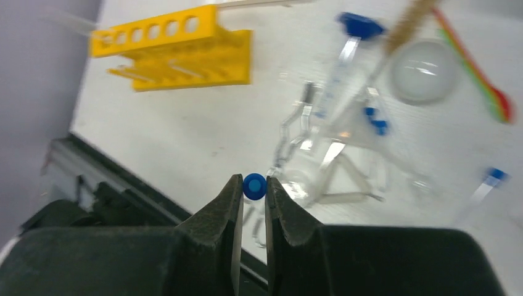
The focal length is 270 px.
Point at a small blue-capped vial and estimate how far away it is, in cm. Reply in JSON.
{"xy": [254, 185], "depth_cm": 13.6}
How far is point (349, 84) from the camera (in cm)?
33.2
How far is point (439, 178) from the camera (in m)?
0.29
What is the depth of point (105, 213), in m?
0.46
